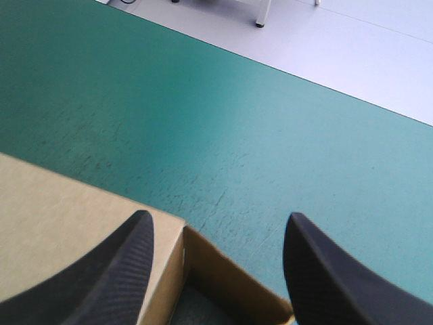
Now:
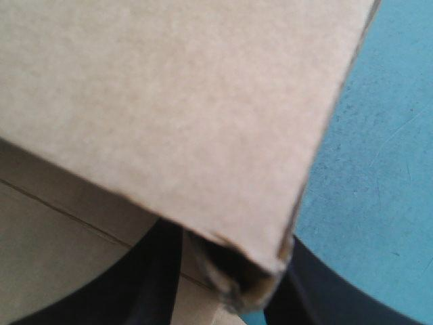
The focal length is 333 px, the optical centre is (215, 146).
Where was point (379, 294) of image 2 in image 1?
out of view
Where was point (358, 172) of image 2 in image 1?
hidden
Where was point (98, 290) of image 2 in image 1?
on the gripper
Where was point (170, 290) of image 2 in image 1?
on the gripper
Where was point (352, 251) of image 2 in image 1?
out of view
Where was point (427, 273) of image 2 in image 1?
out of view
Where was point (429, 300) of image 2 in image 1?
out of view
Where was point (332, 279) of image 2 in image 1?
on the gripper
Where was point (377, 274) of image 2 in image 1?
out of view
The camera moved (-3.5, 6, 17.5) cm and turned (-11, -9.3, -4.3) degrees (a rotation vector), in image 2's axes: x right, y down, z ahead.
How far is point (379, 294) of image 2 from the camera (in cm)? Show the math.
In image 1: out of view, so can't triangulate
Depth by eye ~ 22.4 cm
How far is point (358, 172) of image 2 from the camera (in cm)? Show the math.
In image 1: hidden, so can't triangulate
Depth by eye ~ 25.7 cm
